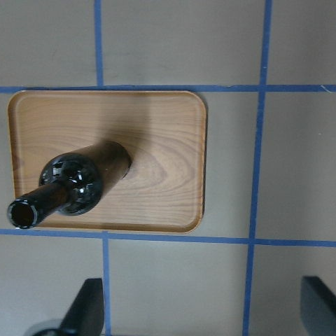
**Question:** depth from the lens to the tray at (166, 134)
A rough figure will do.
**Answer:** It's 502 millimeters away.

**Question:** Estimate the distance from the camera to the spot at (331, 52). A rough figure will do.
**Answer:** About 453 millimeters.

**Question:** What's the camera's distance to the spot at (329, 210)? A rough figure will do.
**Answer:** Around 499 millimeters.

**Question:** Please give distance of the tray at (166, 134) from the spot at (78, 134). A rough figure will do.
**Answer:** ~141 millimeters

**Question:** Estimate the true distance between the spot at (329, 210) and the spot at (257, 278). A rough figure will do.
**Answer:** Somewhere around 160 millimeters.

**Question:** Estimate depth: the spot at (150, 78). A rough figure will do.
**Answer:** 489 millimeters or so.

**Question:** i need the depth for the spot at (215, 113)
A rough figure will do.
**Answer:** 488 millimeters from the camera.

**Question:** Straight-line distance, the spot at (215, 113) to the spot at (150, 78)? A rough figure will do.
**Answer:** Around 111 millimeters.

